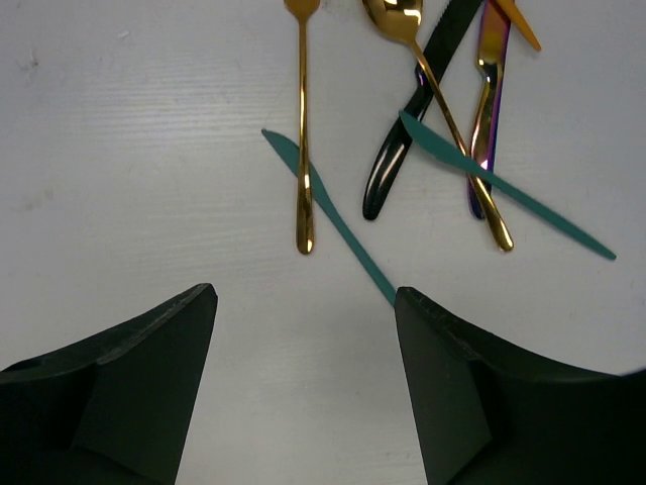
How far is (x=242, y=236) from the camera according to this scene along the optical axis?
0.874 ft

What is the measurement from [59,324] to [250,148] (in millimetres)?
178

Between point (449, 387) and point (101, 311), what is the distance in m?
0.252

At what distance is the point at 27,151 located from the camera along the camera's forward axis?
0.253 metres

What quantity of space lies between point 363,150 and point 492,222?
10.0cm

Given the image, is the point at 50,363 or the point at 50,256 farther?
the point at 50,256

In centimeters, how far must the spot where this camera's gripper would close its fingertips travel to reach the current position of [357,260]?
12.7

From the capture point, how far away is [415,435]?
290mm

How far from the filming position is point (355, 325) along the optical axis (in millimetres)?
278

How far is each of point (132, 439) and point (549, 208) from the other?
28.5 cm

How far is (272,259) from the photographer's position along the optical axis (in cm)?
26.9

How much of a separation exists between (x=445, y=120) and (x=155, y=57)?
0.193m

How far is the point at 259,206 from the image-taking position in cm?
26.4

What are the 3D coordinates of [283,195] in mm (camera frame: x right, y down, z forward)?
(-24, -36, 264)

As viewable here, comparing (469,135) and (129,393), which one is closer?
(129,393)

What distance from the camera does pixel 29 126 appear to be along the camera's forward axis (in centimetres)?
25.1

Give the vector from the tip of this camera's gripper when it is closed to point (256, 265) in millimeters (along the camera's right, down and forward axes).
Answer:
(-37, -6, 120)

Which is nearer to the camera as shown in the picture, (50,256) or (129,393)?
(129,393)

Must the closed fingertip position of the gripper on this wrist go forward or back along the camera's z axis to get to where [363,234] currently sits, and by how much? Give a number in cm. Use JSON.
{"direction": "forward", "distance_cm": 12.1}

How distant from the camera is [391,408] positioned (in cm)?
28.7

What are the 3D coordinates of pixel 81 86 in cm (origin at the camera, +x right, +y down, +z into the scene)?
(-15.2, -10.4, 24.9)

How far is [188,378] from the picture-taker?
122 mm

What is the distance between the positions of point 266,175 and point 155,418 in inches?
7.38

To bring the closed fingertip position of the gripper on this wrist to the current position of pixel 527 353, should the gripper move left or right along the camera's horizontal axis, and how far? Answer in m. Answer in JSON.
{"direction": "right", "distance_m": 0.051}

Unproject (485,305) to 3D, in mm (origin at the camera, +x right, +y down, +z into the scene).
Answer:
(118, 40, 281)
